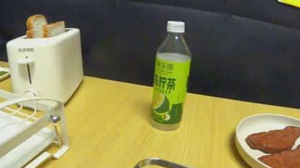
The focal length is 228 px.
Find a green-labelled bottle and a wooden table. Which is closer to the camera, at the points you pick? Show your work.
Green-labelled bottle: pixel (171, 78), depth ≈ 35.2 cm
Wooden table: pixel (114, 130), depth ≈ 40.0 cm
Comparison: 35.2 < 40.0
Answer: green-labelled bottle
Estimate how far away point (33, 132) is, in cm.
27.2
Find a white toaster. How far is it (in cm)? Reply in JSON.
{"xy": [45, 64], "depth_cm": 41.0}
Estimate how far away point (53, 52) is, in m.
0.41
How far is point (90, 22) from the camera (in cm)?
66.1
